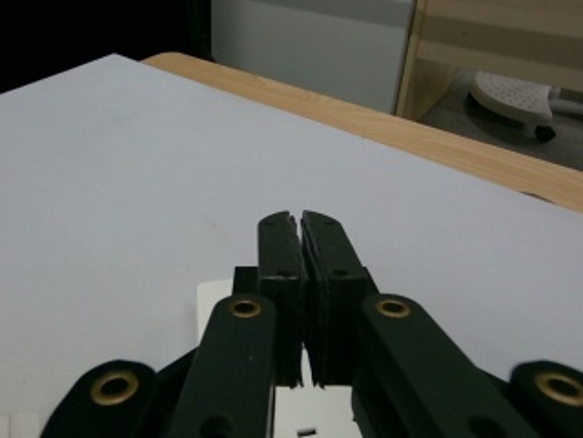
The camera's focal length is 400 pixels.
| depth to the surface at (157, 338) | 0.21 metres |
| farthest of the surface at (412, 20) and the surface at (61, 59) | the surface at (412, 20) |
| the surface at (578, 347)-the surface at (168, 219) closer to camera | the surface at (578, 347) |
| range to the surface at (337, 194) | 0.32 metres |
